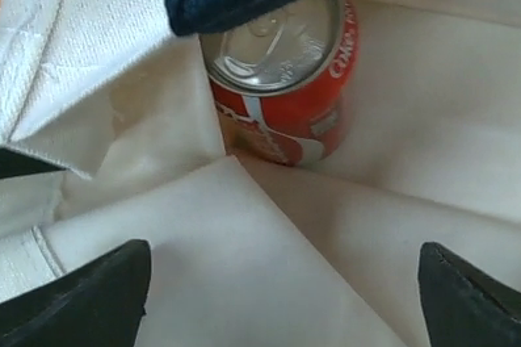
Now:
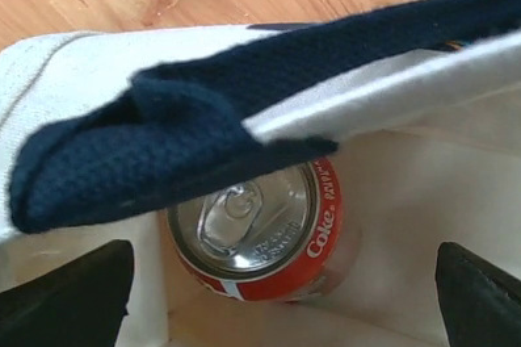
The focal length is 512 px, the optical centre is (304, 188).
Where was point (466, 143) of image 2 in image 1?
[458, 12]
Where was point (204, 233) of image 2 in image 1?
[227, 52]
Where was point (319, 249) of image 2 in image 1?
[340, 70]
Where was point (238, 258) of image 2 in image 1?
[260, 75]
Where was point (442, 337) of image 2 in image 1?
[433, 193]
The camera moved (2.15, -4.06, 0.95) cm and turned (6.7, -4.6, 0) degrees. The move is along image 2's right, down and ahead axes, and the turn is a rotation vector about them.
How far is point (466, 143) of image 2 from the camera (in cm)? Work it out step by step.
Same point in image 1: (458, 12)
Lens distortion: small
Corrected for the turn = (458, 12) rotated by (-6.7, 4.6, 0) degrees = (498, 73)
Shift in y = 73 − 143 = -70 px
Pixels from centre = 73 − 188 = -115 px
Depth = (focal length × move down − pixels from centre × move ahead) / shift = (512 × (-4.06) − (-115) × 0.95) / (-70) = (-2078.72 − (-109.25)) / (-70) = -1969.47 / (-70) = 28.1 cm
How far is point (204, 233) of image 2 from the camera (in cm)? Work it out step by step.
Same point in image 1: (227, 52)
Lens distortion: small
Corrected for the turn = (227, 52) rotated by (-6.7, 4.6, 0) degrees = (270, 115)
Shift in y = 115 − 233 = -118 px
Pixels from centre = 115 − 188 = -73 px
Depth = (focal length × move down − pixels from centre × move ahead) / shift = (512 × (-4.06) − (-73) × 0.95) / (-118) = (-2078.72 − (-69.35)) / (-118) = -2009.37 / (-118) = 17.0 cm
